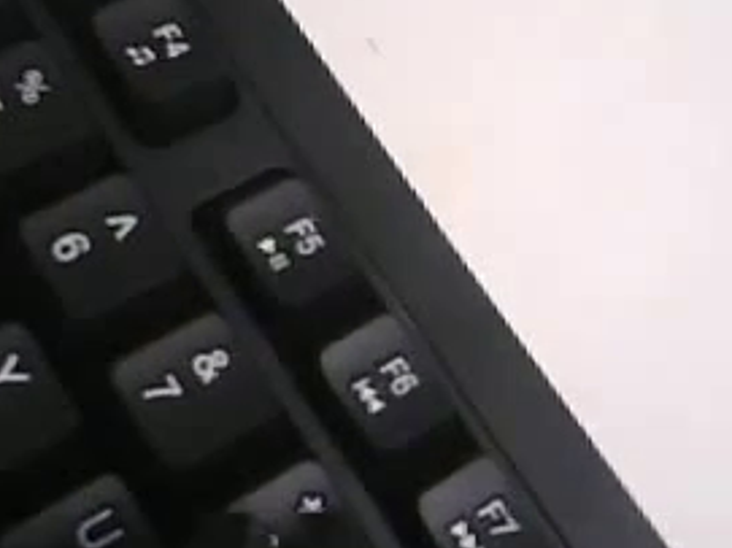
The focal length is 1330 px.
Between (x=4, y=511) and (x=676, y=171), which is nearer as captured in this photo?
(x=4, y=511)

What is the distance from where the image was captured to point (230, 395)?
14.0 centimetres

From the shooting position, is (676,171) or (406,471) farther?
(676,171)

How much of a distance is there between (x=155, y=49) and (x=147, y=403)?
1.68 inches

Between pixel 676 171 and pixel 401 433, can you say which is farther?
pixel 676 171

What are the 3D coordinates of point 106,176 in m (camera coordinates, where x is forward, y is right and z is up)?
(0.147, -0.029, 0.011)

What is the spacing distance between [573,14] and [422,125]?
0.03 meters

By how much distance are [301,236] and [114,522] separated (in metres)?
0.04

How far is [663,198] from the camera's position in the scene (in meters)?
0.20

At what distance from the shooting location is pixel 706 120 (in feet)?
0.68

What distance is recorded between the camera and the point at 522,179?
193mm

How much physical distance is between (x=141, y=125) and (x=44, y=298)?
25 millimetres

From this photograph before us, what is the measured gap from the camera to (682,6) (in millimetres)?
215

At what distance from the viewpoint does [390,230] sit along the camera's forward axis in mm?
155

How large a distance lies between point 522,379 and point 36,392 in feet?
0.18

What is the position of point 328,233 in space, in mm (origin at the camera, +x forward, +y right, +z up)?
(151, -4, 5)

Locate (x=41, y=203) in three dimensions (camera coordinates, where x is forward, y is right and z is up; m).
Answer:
(0.143, -0.035, 0.008)

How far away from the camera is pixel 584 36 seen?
0.21 metres

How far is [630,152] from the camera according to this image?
0.658 feet

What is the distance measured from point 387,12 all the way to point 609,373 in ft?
0.20

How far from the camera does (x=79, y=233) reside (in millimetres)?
142
